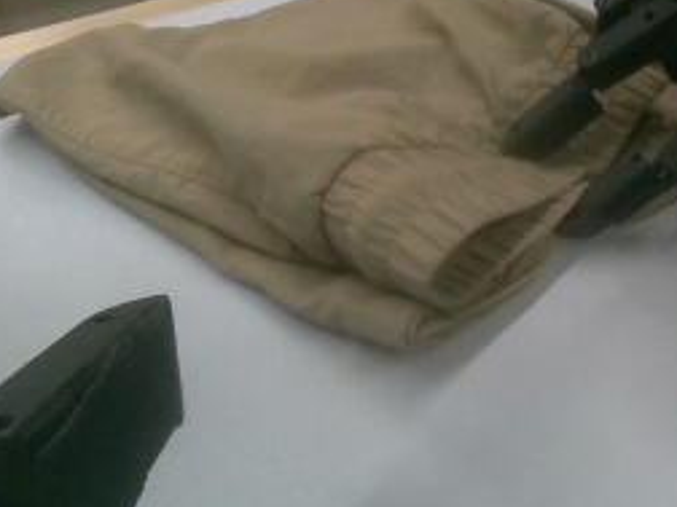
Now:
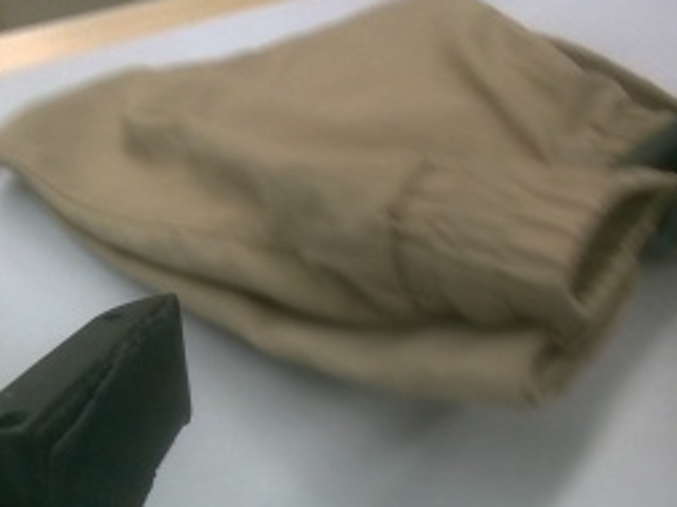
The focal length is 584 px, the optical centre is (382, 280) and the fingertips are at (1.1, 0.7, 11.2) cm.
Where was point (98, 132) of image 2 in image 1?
[90, 77]
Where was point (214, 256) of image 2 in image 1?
[186, 196]
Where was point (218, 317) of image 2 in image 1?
[188, 241]
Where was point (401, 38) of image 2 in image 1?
out of view
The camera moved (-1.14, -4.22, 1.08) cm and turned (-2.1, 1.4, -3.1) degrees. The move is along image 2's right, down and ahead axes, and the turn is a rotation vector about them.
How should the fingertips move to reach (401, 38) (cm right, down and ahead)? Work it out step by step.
Match in image 1: out of view, so can't triangulate
Depth by eye ~ 30.7 cm
Right of the camera = (x - centre x) * depth / focal length = (401 - 382) * 30.7 / 584 = 1.0 cm
Down from the camera = (y - centre y) * depth / focal length = (38 - 280) * 30.7 / 584 = -12.7 cm
From the fingertips = (right, down, depth) - fingertips = (1.0, -12.7, 30.7) - (1.1, 0.7, 11.2) = (-0.1, -13.4, 19.5) cm
Between the fingers? no
